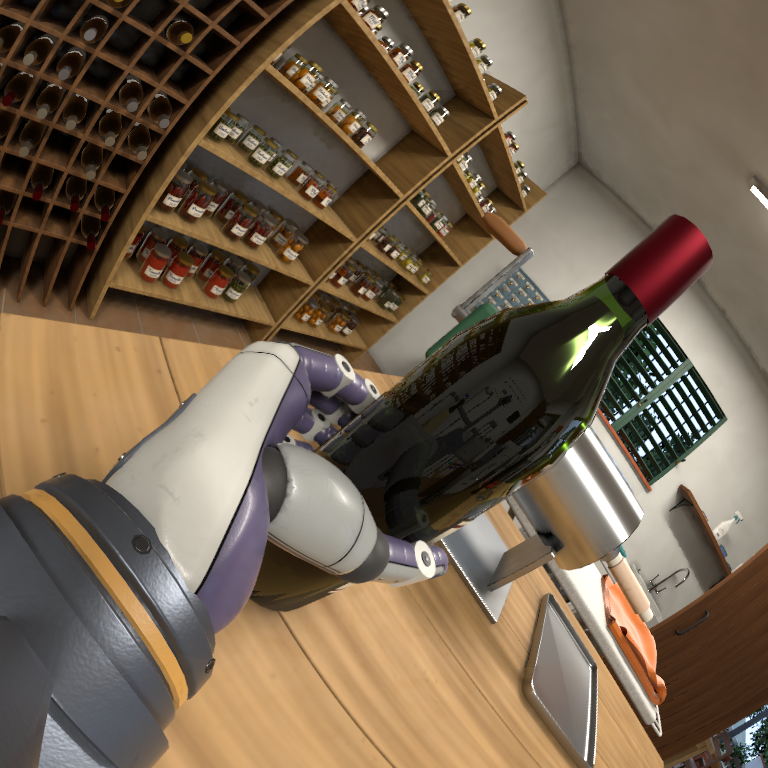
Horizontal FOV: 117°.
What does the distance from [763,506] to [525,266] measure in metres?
2.842

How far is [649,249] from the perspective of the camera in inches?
4.85

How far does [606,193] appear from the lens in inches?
97.76

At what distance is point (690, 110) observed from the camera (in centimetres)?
104.3

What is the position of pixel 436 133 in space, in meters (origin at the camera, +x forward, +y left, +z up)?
(1.364, -0.226, 1.078)

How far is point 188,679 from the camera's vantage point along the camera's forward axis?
51mm

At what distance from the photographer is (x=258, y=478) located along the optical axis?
0.280 feet

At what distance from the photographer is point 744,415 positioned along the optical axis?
192.0 cm

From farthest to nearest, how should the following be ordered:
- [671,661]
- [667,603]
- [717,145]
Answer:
[667,603] → [671,661] → [717,145]

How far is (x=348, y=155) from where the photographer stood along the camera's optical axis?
1.587 metres

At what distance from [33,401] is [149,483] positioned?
0.576 feet

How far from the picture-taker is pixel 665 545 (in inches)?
84.60

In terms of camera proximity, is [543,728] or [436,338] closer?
[543,728]

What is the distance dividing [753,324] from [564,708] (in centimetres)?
283.3

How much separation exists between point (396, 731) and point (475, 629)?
18.0 cm

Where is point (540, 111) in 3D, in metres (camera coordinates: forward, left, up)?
(1.866, -1.024, 1.783)

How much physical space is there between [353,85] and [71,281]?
1414mm

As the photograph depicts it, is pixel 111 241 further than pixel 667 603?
No

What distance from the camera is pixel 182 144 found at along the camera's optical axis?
914 millimetres

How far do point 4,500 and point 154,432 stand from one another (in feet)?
0.143

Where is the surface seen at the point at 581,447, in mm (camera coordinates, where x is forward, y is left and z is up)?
(375, -219, -70)

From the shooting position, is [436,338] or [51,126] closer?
[51,126]

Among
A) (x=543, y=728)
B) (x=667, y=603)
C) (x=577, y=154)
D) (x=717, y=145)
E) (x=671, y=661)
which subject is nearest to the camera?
(x=543, y=728)
